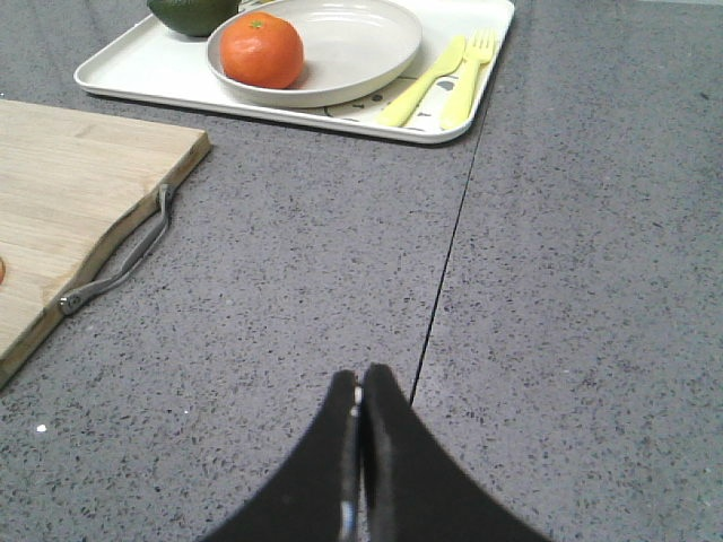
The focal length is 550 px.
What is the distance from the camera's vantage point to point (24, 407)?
0.966 ft

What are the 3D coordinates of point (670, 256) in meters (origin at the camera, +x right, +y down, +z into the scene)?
(0.188, -0.001, 0.339)

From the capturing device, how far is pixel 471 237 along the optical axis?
1.184ft

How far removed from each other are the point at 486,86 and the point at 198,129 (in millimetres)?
245

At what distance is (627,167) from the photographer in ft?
1.316

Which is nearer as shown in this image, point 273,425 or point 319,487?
point 319,487

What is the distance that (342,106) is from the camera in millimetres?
478

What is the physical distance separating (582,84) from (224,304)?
0.359m

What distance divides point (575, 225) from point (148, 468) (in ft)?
0.940

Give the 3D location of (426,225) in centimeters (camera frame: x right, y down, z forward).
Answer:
(4.6, -2.2, 37.2)

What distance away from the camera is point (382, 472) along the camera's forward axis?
7.7 centimetres

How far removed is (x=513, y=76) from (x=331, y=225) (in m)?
0.243

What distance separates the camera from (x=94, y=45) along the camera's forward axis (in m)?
0.598

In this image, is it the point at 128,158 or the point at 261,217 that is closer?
the point at 261,217

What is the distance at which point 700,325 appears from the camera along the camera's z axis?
0.993 feet

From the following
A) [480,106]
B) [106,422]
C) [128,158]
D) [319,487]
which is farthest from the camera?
[480,106]

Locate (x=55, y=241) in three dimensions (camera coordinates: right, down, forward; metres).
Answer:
(-0.194, -0.011, 0.360)

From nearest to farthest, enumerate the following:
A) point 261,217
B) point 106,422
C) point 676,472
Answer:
point 676,472
point 106,422
point 261,217

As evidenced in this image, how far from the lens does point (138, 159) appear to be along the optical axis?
41.7cm

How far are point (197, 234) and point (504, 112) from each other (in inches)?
10.45

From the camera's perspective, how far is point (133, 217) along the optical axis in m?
0.381

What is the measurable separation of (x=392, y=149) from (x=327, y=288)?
149 mm
